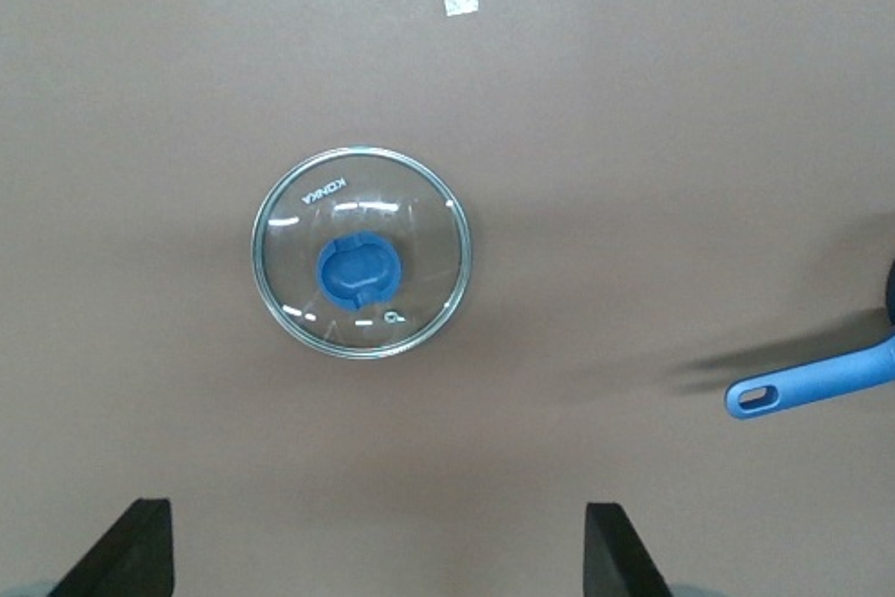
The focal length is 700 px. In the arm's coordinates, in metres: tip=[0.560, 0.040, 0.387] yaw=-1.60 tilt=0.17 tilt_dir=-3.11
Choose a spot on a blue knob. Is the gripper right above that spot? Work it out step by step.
Blue knob: at (358, 266)
Spot straight below the gripper: (406, 201)
Gap right in the image ≈ -0.035 m
Gap up in the image ≈ -0.035 m
Image right, in the arm's axes = (cos(yaw), sin(yaw)) = (cos(-1.60), sin(-1.60)) = (-0.029, -1.000)
Image up, in the arm's axes = (-sin(yaw), cos(yaw)) = (1.000, -0.029)
Move = gap right × image right + gap up × image up = -0.035 × (-0.029, -1.000) + (-0.035) × (1.000, -0.029) = (-0.034, 0.036) m
New position = tip + move = (0.560, 0.040) + (-0.034, 0.036) = (0.526, 0.076) m
Length of the move = √((-0.034)² + 0.036²) = 0.050 m
Lined up (within 0.02 m)? 0.050 ≥ 0.02, so no
